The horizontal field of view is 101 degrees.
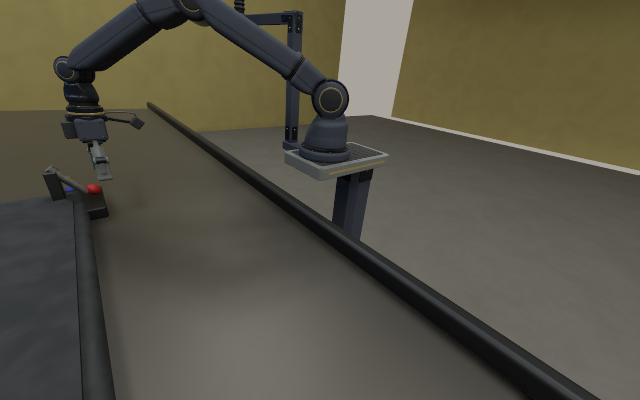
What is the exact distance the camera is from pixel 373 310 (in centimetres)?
39.9

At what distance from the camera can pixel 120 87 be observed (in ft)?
12.598

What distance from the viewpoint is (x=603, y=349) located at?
54.43 inches

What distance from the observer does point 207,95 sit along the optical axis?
4.626 m

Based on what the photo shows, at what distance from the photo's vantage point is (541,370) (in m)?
0.294

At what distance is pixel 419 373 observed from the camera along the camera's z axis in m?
0.320

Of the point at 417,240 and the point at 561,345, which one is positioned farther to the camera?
the point at 417,240

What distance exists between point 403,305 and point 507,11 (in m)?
7.982

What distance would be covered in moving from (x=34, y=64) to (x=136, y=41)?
434.7 centimetres

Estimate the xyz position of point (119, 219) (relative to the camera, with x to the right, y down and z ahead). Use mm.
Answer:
(-425, 41, 559)

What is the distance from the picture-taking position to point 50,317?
1.005 feet

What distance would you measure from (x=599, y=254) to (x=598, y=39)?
5226 mm

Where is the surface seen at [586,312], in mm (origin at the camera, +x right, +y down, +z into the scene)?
(1625, 686, 1607)

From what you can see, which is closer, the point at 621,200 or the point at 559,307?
the point at 559,307

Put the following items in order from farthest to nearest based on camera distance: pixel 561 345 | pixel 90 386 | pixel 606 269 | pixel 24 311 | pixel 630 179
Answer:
pixel 630 179 > pixel 606 269 > pixel 561 345 > pixel 24 311 > pixel 90 386

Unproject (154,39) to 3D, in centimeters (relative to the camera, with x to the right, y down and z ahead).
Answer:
(-243.4, -236.0, 387.5)

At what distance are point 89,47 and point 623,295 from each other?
294.5cm

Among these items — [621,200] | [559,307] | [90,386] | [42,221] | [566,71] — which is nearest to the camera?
[90,386]

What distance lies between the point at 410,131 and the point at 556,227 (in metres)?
4.417

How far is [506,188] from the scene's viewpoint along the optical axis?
3446 millimetres

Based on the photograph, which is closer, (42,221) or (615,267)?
(42,221)

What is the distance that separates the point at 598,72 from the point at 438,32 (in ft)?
11.609

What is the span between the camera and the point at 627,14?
459.5 centimetres
